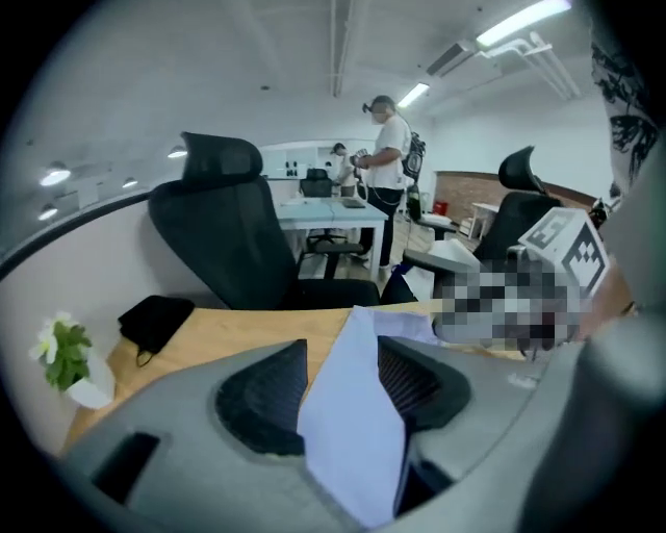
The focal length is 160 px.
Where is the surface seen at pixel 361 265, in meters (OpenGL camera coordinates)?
(0.283, -0.031, -1.905)

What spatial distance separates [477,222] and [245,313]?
155.06 inches

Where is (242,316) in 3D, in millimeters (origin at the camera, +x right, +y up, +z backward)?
(-162, -91, -236)

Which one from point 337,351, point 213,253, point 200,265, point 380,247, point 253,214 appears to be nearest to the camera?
point 337,351

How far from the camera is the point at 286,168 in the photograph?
13.632 ft

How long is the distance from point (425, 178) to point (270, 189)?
4.949 m

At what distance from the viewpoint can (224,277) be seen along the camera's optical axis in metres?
0.372

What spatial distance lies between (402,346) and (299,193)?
2.252m

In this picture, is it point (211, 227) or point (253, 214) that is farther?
point (253, 214)

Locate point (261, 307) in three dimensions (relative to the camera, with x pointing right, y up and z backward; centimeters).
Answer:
(-26.3, -15.2, -49.7)

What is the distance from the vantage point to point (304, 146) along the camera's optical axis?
378.8cm

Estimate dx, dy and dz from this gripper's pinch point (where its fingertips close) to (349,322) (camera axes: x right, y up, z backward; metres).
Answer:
(0.008, -0.036, -0.119)

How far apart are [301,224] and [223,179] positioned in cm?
54.1

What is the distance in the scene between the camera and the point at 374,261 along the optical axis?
105.6 cm

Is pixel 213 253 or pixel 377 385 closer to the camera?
pixel 377 385

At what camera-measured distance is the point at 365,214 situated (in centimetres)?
95.2

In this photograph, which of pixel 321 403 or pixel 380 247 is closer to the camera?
pixel 321 403

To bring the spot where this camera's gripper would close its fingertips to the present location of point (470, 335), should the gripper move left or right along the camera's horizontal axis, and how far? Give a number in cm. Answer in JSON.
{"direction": "right", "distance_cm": 11.5}

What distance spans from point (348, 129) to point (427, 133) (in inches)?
92.98

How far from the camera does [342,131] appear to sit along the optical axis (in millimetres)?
3474

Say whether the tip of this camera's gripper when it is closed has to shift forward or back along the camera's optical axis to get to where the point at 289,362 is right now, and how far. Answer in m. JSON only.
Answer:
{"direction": "back", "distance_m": 0.031}

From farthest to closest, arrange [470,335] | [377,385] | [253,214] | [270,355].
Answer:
[253,214] → [377,385] → [470,335] → [270,355]

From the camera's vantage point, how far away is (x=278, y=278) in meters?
0.620

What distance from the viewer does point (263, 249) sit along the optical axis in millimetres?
557

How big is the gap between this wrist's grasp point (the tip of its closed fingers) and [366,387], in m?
0.095

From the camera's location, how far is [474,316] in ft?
0.380

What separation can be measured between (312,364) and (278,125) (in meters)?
5.112
